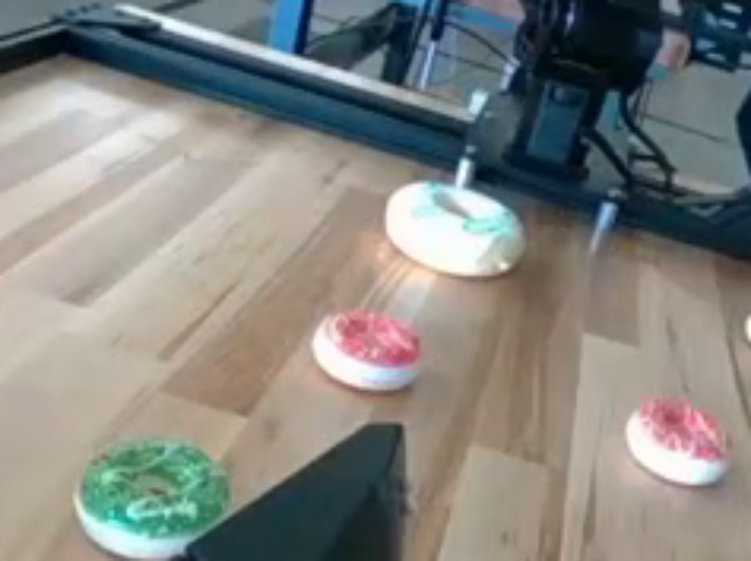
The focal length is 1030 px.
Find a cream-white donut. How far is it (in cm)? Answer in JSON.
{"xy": [454, 229], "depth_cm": 60.2}
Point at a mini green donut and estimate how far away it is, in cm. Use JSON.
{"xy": [156, 486], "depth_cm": 33.5}
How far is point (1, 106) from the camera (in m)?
0.63
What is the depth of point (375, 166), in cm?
72.0
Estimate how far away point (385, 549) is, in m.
0.09
